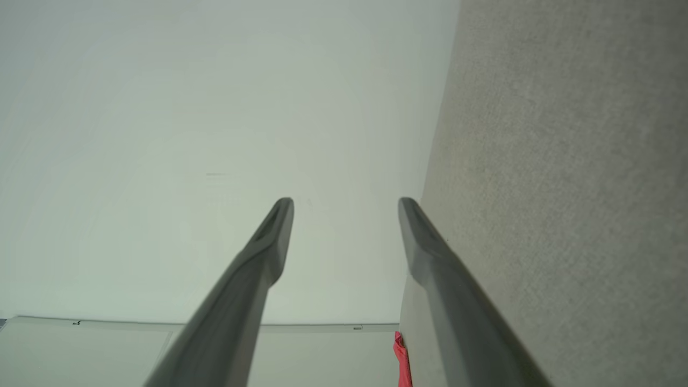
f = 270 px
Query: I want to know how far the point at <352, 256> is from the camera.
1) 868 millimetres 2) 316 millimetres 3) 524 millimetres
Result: 1
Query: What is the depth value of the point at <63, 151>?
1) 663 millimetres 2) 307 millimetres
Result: 1
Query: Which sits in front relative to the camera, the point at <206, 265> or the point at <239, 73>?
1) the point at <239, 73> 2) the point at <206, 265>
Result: 1
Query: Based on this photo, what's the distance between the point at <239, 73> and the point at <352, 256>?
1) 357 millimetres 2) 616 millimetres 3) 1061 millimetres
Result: 2
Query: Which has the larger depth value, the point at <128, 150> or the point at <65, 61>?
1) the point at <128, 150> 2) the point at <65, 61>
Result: 1
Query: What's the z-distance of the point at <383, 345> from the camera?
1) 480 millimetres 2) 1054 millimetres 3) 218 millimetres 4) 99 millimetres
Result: 2
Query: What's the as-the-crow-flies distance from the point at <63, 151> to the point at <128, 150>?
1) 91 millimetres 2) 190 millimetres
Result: 2
